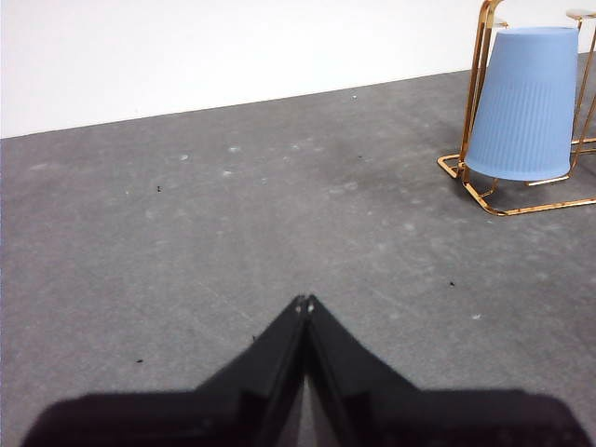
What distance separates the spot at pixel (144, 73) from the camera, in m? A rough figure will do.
0.65 metres.
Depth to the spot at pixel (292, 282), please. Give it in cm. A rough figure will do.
32 centimetres.
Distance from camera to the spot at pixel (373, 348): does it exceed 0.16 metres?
Yep.
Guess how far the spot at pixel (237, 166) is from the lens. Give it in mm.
500 millimetres.
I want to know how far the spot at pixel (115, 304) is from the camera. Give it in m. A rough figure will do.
0.31 metres.
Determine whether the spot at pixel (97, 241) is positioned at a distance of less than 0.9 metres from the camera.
Yep.
